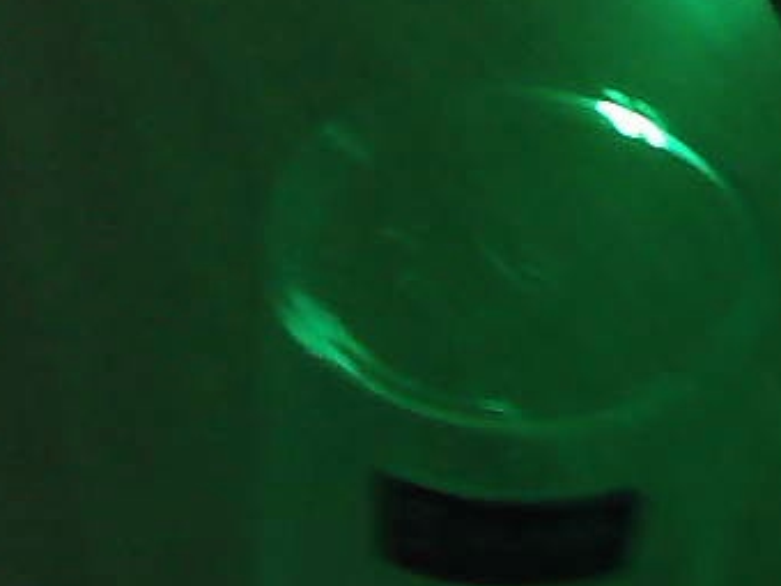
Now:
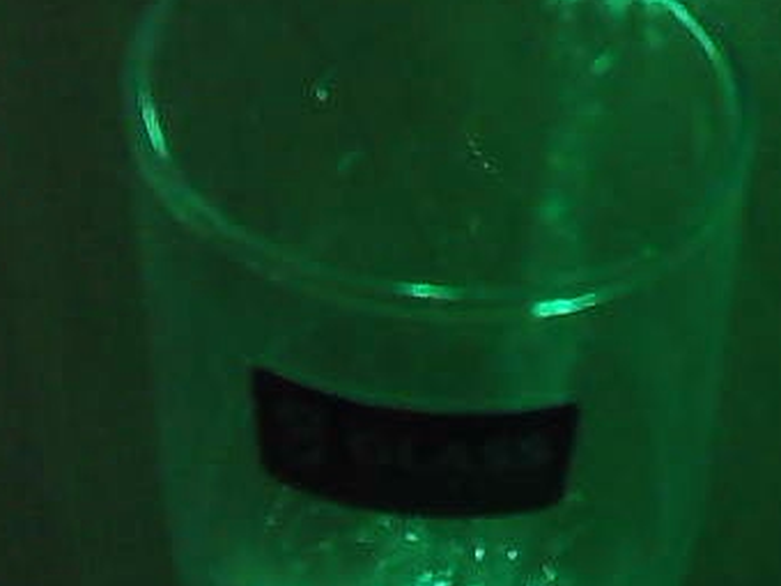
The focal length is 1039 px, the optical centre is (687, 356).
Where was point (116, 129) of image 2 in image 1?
[156, 231]
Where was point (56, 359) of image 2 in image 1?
[104, 449]
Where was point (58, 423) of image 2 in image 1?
[107, 510]
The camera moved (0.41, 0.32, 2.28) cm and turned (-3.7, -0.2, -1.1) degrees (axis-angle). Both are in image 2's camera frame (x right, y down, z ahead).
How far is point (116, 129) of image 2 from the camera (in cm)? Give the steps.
In image 1: (156, 231)
Lens distortion: small
Without the rotation = (156, 231) rotated by (3.7, 0.2, 1.1) degrees = (158, 152)
Parallax in x = 158 - 116 = 42 px
Pixels from centre = 158 - 687 = -529 px
Depth = (focal length · move right - pixels from centre · move ahead) / parallax = (1039 · 0.41 - (-529) · 2.28) / 42 = (425.99 - (-1206.12)) / 42 = 1632.11 / 42 = 38.9 cm
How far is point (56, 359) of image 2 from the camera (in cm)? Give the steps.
In image 1: (104, 449)
Lens distortion: small
Without the rotation = (104, 449) rotated by (3.7, 0.2, 1.1) degrees = (110, 370)
Parallax in x = 110 - 56 = 54 px
Pixels from centre = 110 - 687 = -577 px
Depth = (focal length · move right - pixels from centre · move ahead) / parallax = (1039 · 0.41 - (-577) · 2.28) / 54 = (425.99 - (-1315.56)) / 54 = 1741.55 / 54 = 32.3 cm
